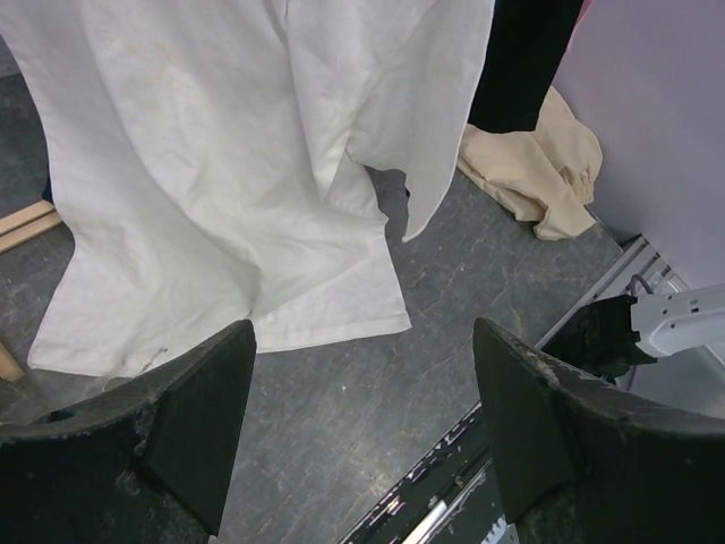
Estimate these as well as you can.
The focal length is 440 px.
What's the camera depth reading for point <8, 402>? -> around 431 millimeters
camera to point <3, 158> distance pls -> around 521 millimeters
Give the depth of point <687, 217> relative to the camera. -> around 743 millimeters
